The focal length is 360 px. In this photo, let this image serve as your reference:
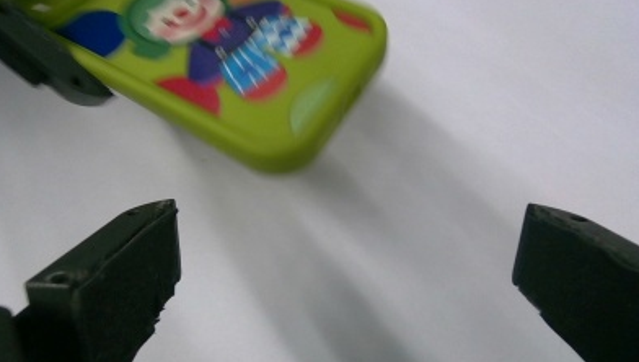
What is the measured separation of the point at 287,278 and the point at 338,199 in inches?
1.81

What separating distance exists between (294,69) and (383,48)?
3.2 centimetres

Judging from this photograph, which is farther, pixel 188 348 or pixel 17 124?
pixel 17 124

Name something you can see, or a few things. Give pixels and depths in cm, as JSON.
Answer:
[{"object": "green case", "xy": [211, 56], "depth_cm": 12.1}]

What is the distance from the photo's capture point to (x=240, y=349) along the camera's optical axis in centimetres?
15.3

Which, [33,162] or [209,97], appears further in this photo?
[33,162]

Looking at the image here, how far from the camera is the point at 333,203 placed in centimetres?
18.0

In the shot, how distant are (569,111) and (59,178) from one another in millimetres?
287

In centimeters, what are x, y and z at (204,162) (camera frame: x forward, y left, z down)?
(19.7, 6.4, -1.0)

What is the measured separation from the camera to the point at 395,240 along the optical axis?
168 millimetres

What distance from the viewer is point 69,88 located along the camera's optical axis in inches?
4.71

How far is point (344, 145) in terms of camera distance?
0.193m

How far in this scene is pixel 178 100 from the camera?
0.363 ft

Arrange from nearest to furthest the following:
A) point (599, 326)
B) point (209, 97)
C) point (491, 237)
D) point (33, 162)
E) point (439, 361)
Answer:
1. point (599, 326)
2. point (209, 97)
3. point (439, 361)
4. point (491, 237)
5. point (33, 162)

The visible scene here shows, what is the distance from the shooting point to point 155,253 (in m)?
0.071

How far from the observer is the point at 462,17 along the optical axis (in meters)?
0.229

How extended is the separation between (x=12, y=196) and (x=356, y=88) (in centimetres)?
21.2

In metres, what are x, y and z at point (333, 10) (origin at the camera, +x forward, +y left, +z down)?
(0.129, -0.005, -0.062)
